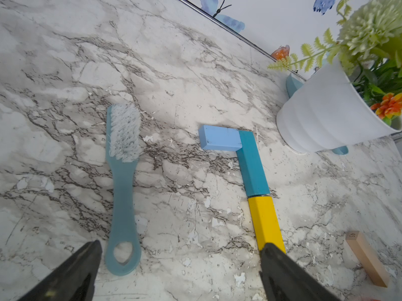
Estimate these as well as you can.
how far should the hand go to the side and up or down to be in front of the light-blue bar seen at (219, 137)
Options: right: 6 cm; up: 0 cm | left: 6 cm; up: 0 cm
right: 6 cm; up: 0 cm
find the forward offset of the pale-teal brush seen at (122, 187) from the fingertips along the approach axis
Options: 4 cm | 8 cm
8 cm
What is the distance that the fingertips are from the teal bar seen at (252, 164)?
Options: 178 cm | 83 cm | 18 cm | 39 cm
18 cm
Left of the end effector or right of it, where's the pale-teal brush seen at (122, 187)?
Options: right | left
left
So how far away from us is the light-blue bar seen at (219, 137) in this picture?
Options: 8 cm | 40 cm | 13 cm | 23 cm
23 cm
